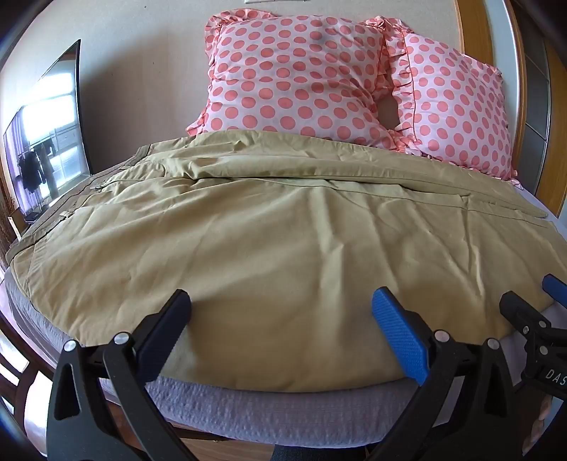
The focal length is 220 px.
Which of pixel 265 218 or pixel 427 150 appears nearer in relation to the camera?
pixel 265 218

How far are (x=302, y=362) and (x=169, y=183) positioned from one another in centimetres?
23.4

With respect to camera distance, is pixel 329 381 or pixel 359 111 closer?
pixel 329 381

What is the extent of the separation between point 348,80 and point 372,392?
55.2cm

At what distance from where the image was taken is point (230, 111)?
0.383m

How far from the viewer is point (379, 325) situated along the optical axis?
0.320ft

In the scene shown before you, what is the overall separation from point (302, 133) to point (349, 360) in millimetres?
397

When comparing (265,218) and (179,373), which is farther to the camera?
(265,218)

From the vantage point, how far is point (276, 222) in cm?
17.1

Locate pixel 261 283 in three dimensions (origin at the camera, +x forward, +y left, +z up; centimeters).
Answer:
(12.3, 1.2, -3.0)

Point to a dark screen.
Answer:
(50, 142)

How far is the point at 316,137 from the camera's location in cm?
39.7

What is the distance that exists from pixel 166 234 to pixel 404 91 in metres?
0.604

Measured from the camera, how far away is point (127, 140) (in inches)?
24.05

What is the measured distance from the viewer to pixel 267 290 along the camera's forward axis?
0.119 m

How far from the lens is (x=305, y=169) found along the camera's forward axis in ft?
0.788

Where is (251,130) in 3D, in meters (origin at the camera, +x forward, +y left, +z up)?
(0.387, 0.061, 0.196)

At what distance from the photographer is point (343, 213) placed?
0.592 feet
